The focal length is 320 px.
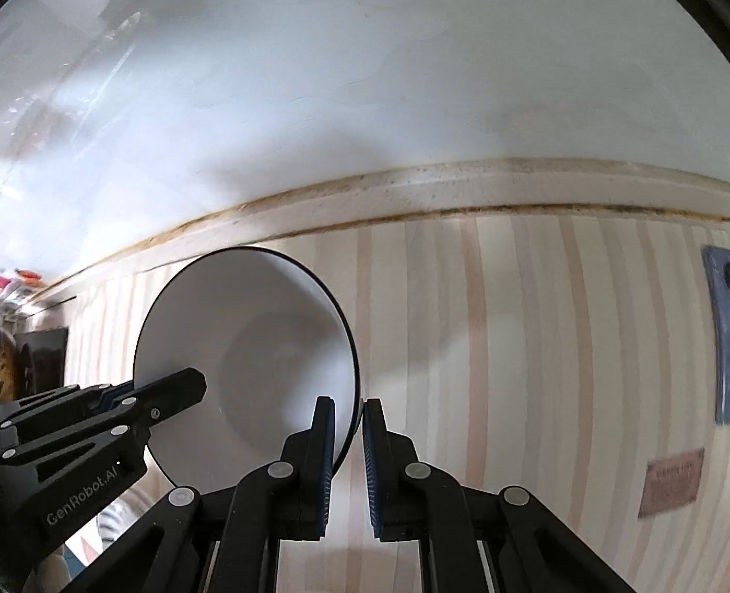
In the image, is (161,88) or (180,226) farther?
(180,226)

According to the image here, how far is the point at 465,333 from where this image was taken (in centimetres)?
20.6

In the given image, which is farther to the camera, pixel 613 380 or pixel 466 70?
pixel 613 380

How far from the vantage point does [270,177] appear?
0.708 feet

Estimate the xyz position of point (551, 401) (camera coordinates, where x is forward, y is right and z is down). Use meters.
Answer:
(0.178, 0.124, 0.066)

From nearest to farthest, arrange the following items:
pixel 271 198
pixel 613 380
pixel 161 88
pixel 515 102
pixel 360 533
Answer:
pixel 161 88 < pixel 515 102 < pixel 613 380 < pixel 360 533 < pixel 271 198

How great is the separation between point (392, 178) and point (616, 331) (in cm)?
19.0

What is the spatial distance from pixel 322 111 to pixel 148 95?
0.100 metres

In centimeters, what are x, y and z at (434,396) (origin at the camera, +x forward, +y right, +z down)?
(20.2, 4.6, 6.5)

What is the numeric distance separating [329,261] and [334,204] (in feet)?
0.146

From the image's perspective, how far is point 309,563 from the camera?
19.1 cm

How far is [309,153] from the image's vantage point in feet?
0.637

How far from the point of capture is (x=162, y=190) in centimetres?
21.1

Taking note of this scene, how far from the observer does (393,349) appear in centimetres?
21.8

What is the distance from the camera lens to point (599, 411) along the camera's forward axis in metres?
0.164

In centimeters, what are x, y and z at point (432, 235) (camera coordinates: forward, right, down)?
(22.9, 4.9, -4.5)

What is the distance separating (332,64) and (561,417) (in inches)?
9.52

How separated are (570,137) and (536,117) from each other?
32mm

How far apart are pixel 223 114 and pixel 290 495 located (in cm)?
18.5

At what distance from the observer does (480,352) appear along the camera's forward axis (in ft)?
0.656

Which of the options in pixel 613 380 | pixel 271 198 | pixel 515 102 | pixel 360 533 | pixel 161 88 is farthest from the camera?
pixel 271 198

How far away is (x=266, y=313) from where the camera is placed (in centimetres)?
15.7

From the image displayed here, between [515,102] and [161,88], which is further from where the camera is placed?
[515,102]
